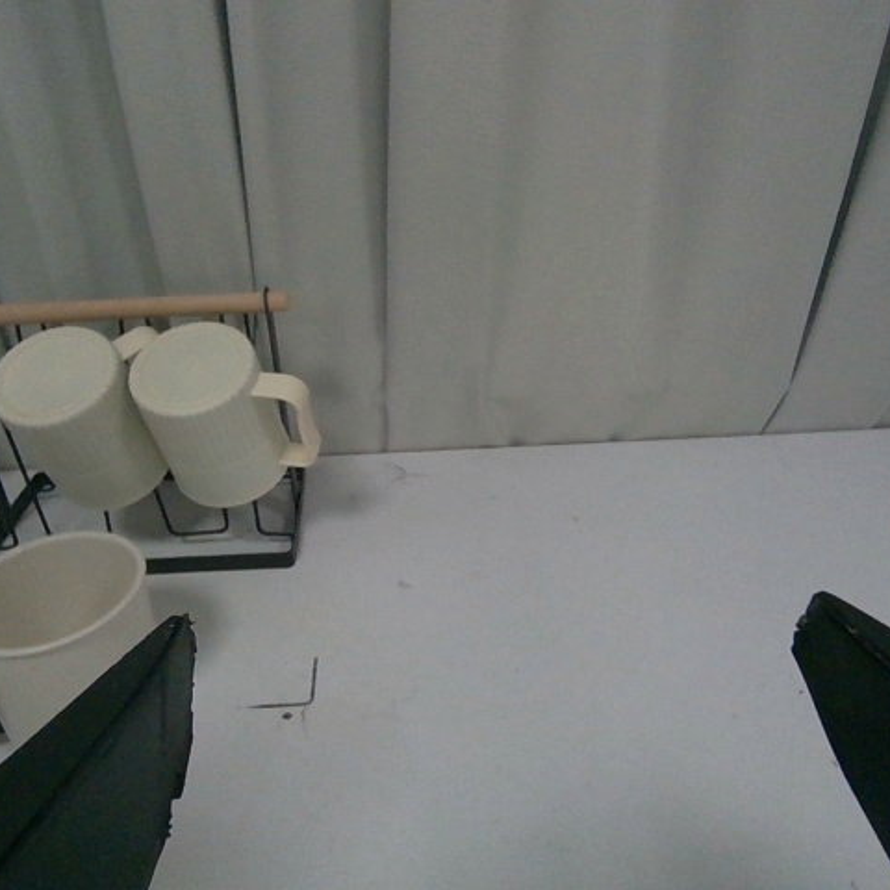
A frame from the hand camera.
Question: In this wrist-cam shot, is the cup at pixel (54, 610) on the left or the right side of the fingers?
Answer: left

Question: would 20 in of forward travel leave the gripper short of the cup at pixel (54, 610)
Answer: no

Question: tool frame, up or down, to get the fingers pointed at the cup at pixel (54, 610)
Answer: down

